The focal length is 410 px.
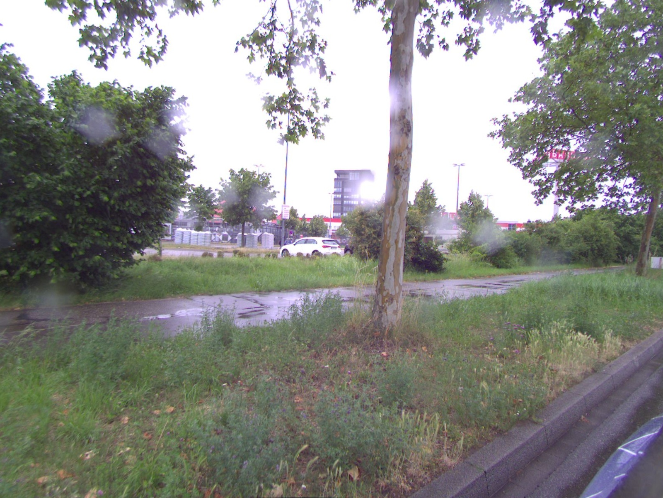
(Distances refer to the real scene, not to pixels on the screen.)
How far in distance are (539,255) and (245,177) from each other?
2415 cm

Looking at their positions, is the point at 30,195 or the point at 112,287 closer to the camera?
the point at 30,195

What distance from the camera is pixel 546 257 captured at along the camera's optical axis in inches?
1141

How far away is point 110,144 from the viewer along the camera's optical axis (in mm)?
8358

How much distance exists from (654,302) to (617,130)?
631 centimetres

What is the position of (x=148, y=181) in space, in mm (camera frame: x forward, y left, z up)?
(8101, 3726, 1325)

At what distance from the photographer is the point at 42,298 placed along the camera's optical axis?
7.81 metres

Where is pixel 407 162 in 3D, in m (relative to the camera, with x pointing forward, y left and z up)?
(5.02, -0.91, 0.99)

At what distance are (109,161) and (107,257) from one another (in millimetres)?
2032

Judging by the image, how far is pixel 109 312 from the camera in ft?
23.8

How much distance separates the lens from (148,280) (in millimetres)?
9821

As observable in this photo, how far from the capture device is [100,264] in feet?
27.0

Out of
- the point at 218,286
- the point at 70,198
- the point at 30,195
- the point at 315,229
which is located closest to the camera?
the point at 30,195

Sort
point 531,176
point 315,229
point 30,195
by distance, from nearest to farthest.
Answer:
1. point 30,195
2. point 531,176
3. point 315,229

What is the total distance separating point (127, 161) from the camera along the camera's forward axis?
28.3ft

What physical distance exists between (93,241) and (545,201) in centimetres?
1742

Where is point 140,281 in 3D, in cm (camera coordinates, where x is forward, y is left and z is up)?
(969, 465, -77)

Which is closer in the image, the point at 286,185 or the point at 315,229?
the point at 286,185

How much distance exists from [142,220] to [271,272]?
612 cm

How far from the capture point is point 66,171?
720 cm

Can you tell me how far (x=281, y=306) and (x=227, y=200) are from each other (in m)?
29.4

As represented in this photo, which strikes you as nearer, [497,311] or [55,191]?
[55,191]

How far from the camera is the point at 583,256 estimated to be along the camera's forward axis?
3323 cm
